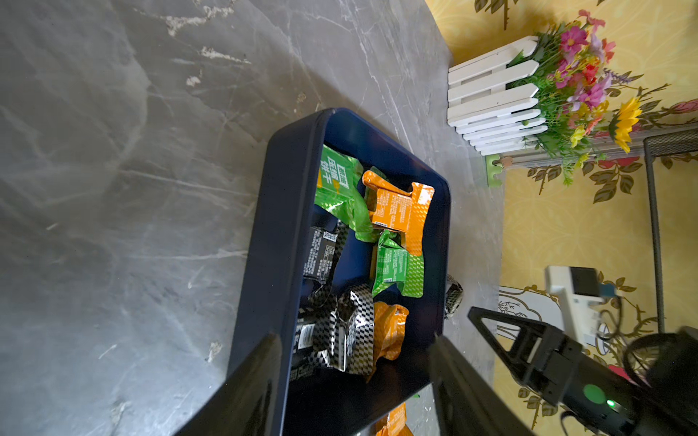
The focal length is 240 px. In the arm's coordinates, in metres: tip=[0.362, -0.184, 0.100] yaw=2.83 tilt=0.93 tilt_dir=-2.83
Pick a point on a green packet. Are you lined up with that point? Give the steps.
Green packet: pixel (398, 267)
Going straight down, the gripper lands at: (285, 316)
Error right in the image ≈ 0.152 m
Error up in the image ≈ -0.002 m
Image right, in the arm's axes = (cos(yaw), sin(yaw)) = (cos(2.83), sin(2.83)) = (-0.952, 0.307)
Image up, in the arm's axes = (-sin(yaw), cos(yaw)) = (-0.307, -0.952)
Move = error right × image right + error up × image up = 0.152 × (-0.952, 0.307) + (-0.002) × (-0.307, -0.952) = (-0.144, 0.049) m
New position = tip + move = (0.362, -0.184) + (-0.144, 0.049) = (0.218, -0.135) m
Distance to move = √((-0.144)² + 0.049²) = 0.152 m
Lined up (within 0.02 m)? 0.152 ≥ 0.02, so no
